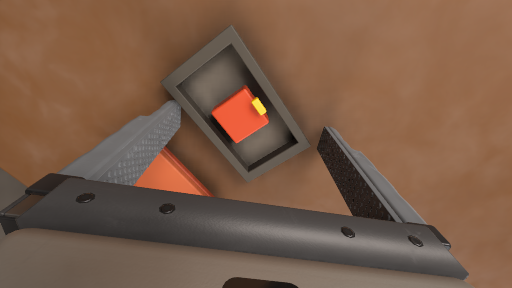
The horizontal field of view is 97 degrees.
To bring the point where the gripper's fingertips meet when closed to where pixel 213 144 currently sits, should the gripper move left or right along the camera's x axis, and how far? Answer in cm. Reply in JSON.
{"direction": "left", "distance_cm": 3.9}

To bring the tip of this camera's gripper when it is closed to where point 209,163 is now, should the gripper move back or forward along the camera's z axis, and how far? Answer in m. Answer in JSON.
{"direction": "forward", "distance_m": 0.028}

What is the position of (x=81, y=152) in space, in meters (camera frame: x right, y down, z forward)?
(-0.176, 0.009, 0.229)

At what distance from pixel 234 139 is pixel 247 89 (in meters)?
0.04

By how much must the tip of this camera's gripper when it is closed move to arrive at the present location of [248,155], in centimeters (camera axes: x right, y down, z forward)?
(-0.4, 2.8, 1.7)

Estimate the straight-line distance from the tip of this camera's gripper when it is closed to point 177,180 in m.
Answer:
0.09

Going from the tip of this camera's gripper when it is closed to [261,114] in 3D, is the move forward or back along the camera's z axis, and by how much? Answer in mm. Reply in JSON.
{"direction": "back", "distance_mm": 24}

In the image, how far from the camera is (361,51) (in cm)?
18.8

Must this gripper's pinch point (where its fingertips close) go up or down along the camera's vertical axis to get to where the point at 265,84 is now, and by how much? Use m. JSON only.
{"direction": "up", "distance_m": 0.032}

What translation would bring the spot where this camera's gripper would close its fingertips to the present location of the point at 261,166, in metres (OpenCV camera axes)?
(0.009, 0.038, 0.008)

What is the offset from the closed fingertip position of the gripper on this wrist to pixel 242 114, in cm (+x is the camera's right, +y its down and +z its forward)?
(-0.8, -0.8, -1.9)

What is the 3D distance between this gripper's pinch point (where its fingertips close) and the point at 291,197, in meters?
0.10

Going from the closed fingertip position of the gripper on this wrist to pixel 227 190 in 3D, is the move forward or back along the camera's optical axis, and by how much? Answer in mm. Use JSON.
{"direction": "forward", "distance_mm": 43}

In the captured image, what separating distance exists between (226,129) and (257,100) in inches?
1.50

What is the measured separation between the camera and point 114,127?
0.713ft

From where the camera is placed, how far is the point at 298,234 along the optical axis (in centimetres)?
7.0

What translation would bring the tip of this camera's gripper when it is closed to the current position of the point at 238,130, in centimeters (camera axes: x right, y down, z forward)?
(-1.2, 0.5, -1.2)

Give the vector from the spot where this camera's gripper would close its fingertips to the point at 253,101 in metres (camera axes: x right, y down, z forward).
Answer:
(0.001, -0.017, -0.029)

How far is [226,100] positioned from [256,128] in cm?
3.4

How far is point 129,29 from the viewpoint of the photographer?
0.591 feet
